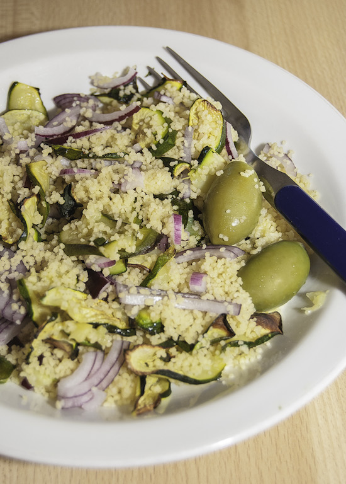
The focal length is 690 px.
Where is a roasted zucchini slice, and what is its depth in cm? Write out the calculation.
Pixel: (207, 124)
Endpoints: (195, 99), (221, 151)
Apparent size = √((221 − 195)² + (151 − 99)²) = 58 px
Physical size ≈ 2.6 cm
Depth = focal length × physical size / apparent size = 690 × 2.6 / 58 = 30.9 cm
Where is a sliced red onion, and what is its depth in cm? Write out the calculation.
Pixel: (179, 303)
Endpoints: (116, 292), (239, 309)
Apparent size = √((239 − 116)² + (309 − 292)²) = 124 px
Physical size ≈ 4.9 cm
Depth = focal length × physical size / apparent size = 690 × 4.9 / 124 = 27.3 cm
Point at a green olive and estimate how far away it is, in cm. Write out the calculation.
Pixel: (232, 204)
Endpoints: (221, 243), (245, 162)
Apparent size = √((245 − 221)² + (243 − 162)²) = 84 px
Physical size ≈ 3.5 cm
Depth = focal length × physical size / apparent size = 690 × 3.5 / 84 = 28.8 cm
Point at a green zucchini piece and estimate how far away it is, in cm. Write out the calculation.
Pixel: (173, 365)
Endpoints: (126, 357), (221, 372)
Apparent size = √((221 − 126)² + (372 − 357)²) = 96 px
Physical size ≈ 3.7 cm
Depth = focal length × physical size / apparent size = 690 × 3.7 / 96 = 26.6 cm
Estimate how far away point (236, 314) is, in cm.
27.2
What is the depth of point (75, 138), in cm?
31.6
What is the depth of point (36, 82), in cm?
33.8
